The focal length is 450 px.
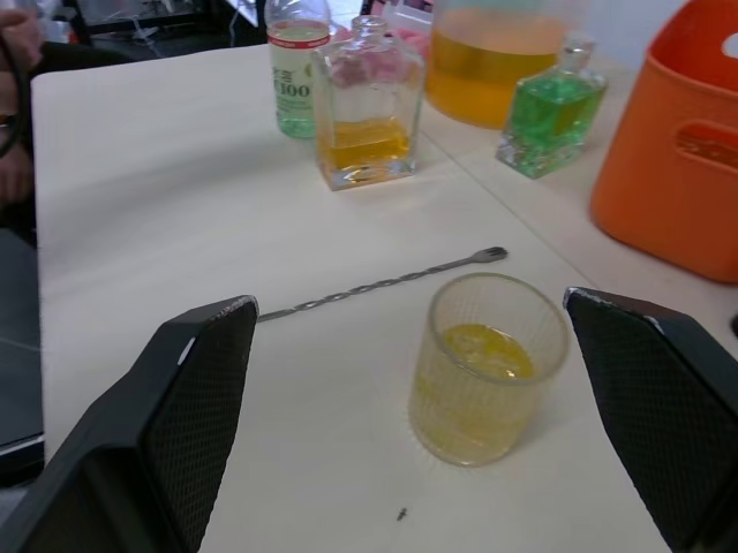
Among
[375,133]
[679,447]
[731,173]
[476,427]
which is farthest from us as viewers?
[375,133]

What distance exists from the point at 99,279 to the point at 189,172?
0.484ft

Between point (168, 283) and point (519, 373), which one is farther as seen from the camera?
point (168, 283)

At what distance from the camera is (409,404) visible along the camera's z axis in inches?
10.80

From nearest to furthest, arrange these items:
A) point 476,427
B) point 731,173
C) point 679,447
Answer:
1. point 679,447
2. point 476,427
3. point 731,173

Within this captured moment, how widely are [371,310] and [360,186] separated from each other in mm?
160

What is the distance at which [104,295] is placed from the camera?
1.090 ft

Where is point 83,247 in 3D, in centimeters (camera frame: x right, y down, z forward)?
(-23.1, -2.1, 36.5)

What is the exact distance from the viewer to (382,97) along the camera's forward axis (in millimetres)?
396

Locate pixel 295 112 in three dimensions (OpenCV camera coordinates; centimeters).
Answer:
(-7.7, -17.1, 48.1)

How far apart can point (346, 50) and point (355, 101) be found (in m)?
0.042

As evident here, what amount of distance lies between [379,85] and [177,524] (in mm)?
383

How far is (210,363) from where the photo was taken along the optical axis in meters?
0.075

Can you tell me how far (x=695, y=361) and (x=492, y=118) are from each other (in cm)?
51.0

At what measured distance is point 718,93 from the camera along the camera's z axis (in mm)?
291

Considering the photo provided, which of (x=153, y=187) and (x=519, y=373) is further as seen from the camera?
(x=153, y=187)

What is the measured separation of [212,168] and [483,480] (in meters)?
0.369

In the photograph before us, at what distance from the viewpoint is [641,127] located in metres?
0.339

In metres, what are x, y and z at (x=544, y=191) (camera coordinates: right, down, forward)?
(0.180, -0.083, 0.458)

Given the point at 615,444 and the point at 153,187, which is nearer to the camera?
the point at 615,444

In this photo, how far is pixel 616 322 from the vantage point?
83 millimetres

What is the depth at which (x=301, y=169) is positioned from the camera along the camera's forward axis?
1.504 ft

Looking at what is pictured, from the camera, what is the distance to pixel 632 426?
3.09 inches
